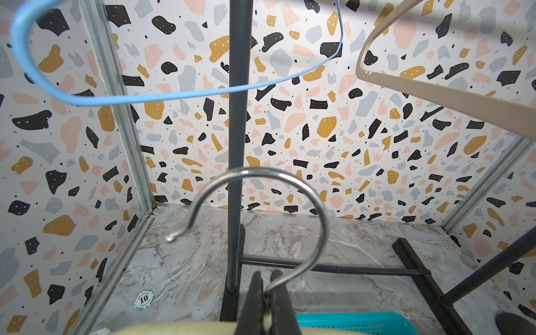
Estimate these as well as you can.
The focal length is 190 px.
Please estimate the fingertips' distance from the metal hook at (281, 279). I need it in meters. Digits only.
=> 0.016
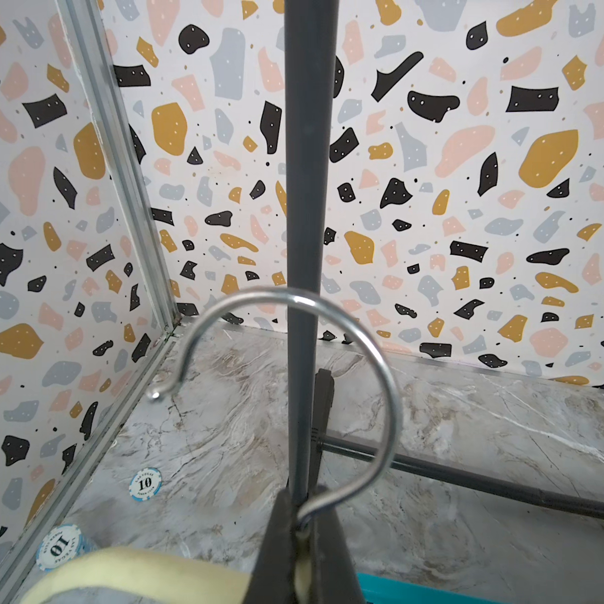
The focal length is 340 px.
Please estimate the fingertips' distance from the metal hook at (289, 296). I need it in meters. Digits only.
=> 0.058
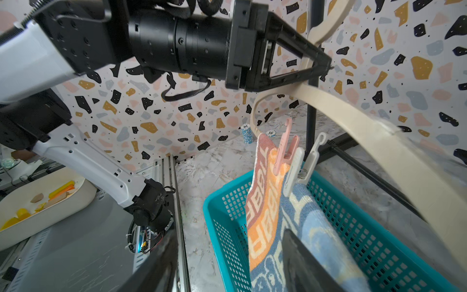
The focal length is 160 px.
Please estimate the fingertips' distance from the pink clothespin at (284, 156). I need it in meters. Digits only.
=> 0.143
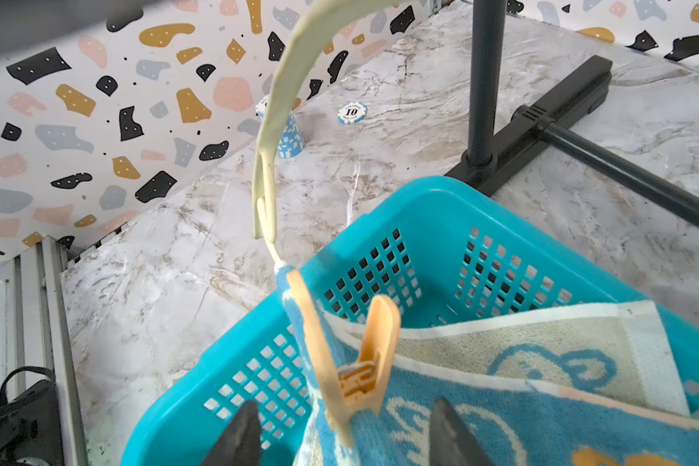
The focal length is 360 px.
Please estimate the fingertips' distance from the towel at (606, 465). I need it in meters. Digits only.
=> 0.139
